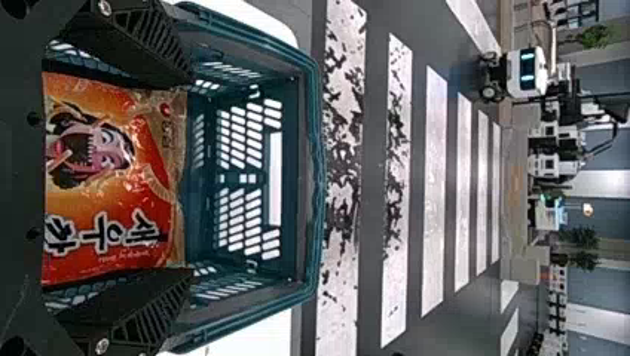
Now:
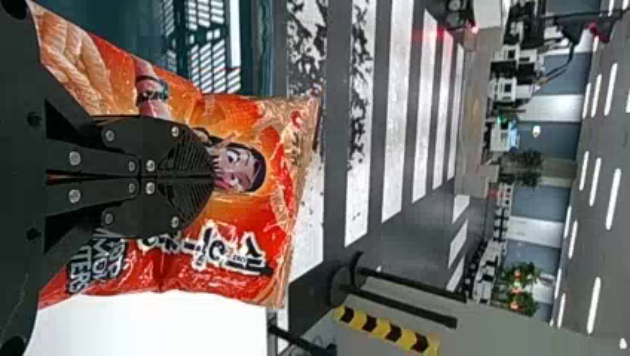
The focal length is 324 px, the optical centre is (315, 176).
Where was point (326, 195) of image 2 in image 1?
[360, 288]
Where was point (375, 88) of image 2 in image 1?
[411, 170]
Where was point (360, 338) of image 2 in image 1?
out of view
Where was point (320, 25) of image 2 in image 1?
[355, 112]
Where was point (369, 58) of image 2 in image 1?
[405, 141]
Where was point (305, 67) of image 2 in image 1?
[340, 153]
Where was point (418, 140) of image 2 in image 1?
[458, 222]
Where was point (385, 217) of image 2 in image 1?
[425, 310]
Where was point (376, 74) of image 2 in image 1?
[413, 156]
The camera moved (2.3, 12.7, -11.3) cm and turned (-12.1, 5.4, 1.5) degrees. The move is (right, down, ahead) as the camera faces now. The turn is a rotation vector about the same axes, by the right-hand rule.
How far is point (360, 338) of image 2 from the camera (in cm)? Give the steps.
Match in image 1: out of view, so can't triangulate
Depth ≈ 245.9 cm
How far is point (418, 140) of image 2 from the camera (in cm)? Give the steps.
Match in image 1: (458, 222)
Lens distortion: small
Without the rotation = (458, 222) rotated by (12.1, -5.4, -1.5) degrees = (422, 150)
Parallax in y = 150 - 140 = 10 px
Pixels from centre = 150 - 176 = -26 px
Depth = (focal length * move down - pixels from centre * move ahead) / parallax = (324 * 12.7 - (-26) * (-11.3)) / 10 = (4114.8 - 293.8) / 10 = 3821 / 10 = 382.1 cm
